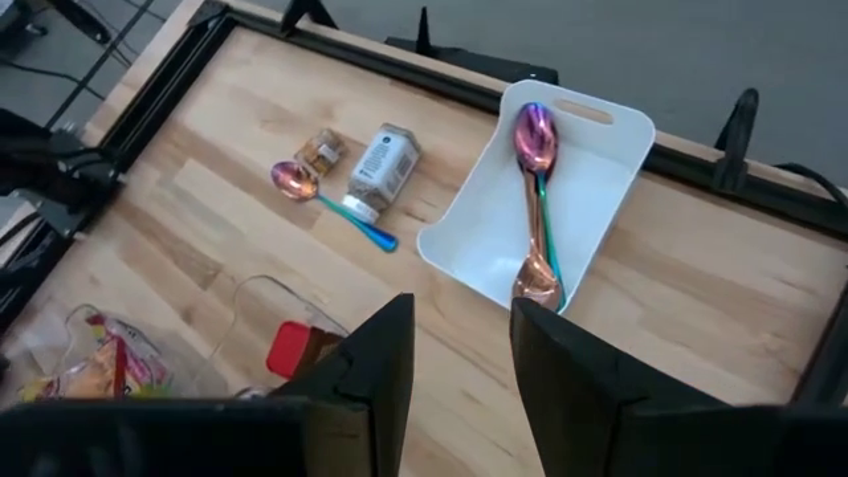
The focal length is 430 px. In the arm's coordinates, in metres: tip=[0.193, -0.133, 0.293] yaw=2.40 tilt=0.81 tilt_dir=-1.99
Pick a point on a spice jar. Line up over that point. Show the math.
Spice jar: pixel (378, 162)
Where the gripper would land: (547, 391)
Error right in the image ≈ -0.152 m
Error up in the image ≈ 0.237 m
Image right, in the arm's axes = (cos(yaw), sin(yaw)) = (cos(2.40), sin(2.40)) = (-0.737, 0.675)
Image up, in the arm's axes = (-sin(yaw), cos(yaw)) = (-0.675, -0.737)
Move = error right · image right + error up · image up = -0.152 · (-0.737, 0.675) + 0.237 · (-0.675, -0.737) = (-0.048, -0.277) m
New position = tip + move = (0.193, -0.133) + (-0.048, -0.277) = (0.145, -0.410) m
Length of the move = √((-0.048)² + (-0.277)²) = 0.281 m
Lined up before moving (within 0.02 m)? 0.281 ≥ 0.02, so no
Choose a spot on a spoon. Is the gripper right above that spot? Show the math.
Spoon: pixel (378, 237)
Where the gripper would land: (547, 391)
Error right in the image ≈ -0.167 m
Error up in the image ≈ 0.166 m
Image right, in the arm's axes = (cos(yaw), sin(yaw)) = (cos(2.40), sin(2.40)) = (-0.737, 0.675)
Image up, in the arm's axes = (-sin(yaw), cos(yaw)) = (-0.675, -0.737)
Move = error right · image right + error up · image up = -0.167 · (-0.737, 0.675) + 0.166 · (-0.675, -0.737) = (0.011, -0.235) m
New position = tip + move = (0.193, -0.133) + (0.011, -0.235) = (0.204, -0.368) m
Length of the move = √(0.011² + (-0.235)²) = 0.235 m
Lined up (within 0.02 m)? 0.235 ≥ 0.02, so no
